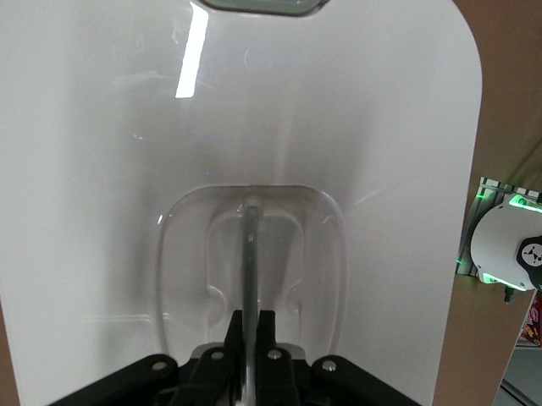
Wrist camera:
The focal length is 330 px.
Given pixel (167, 91) and pixel (321, 363), return the one closer to the camera.
Answer: pixel (321, 363)
How far does the camera sit from pixel (231, 181)? (in cm) Leave out the unit.
Answer: 15.7
What's the camera's distance to pixel (526, 98)? (in cm) Leave out the unit.
Answer: 59.6
Guess how far pixel (472, 221) is from the lens. (in cm) Leave out the unit.
Answer: 63.1
Compute the depth of pixel (126, 150) in camera coordinates. (in cm) Leave out the unit.
Answer: 14.6
If I'm looking through this camera, how far away is pixel (347, 68)? (in cm) Leave out the unit.
Answer: 14.4
Measure the straight-line distance from pixel (126, 150) to pixel (231, 181). (in cm) Leave out the unit.
Answer: 4.9
